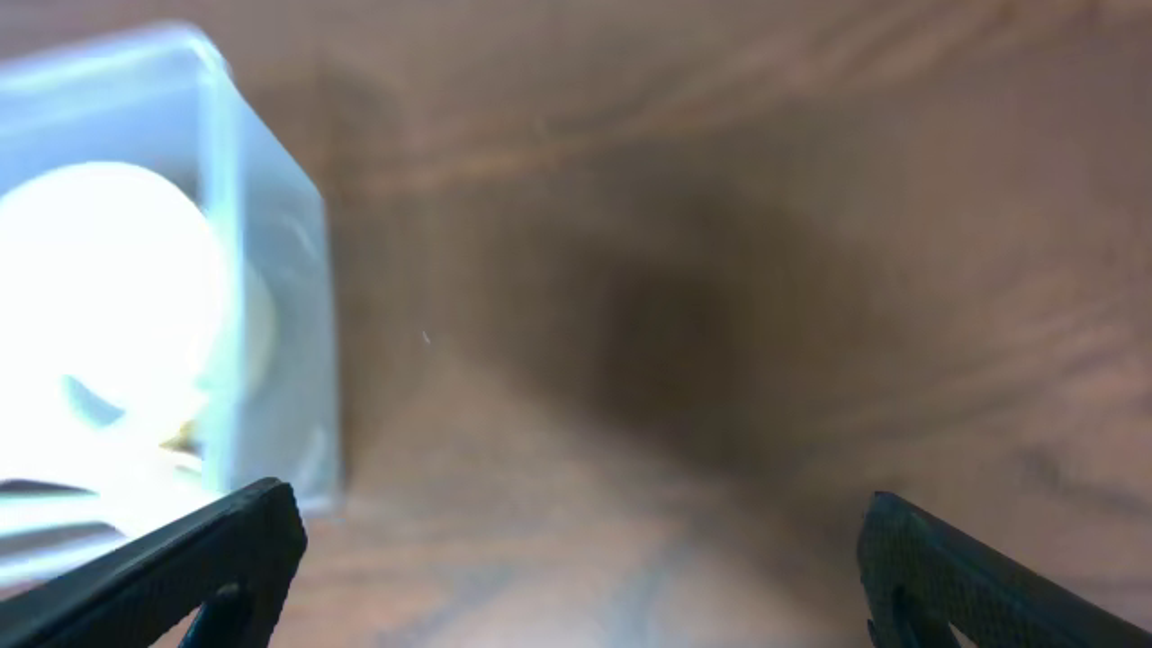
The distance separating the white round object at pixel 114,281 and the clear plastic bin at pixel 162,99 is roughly 3.1 inches.
